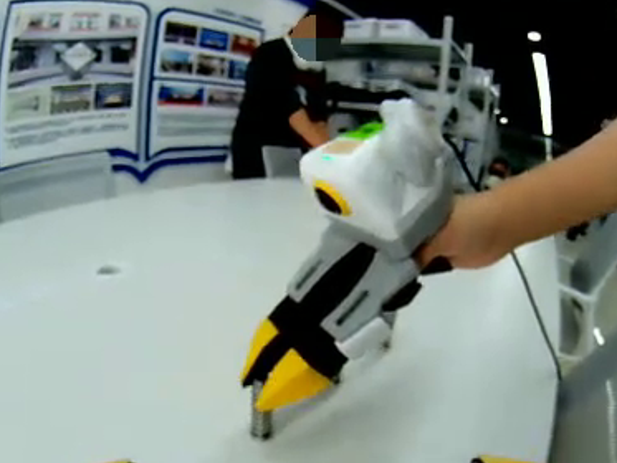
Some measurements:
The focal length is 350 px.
(1) What's the z-distance of the point at column 502, row 219 from the camera? In m, please.
Solution: 0.21
(2) Between the point at column 81, row 55 and the point at column 187, row 30, which is at greater depth?
Solution: point at column 187, row 30
(3) Is the point at column 177, row 177 more distant from the camera than 3 m?
Solution: No.
(4) The point at column 381, row 23 is how far from the camera? In m, please.
Solution: 2.43
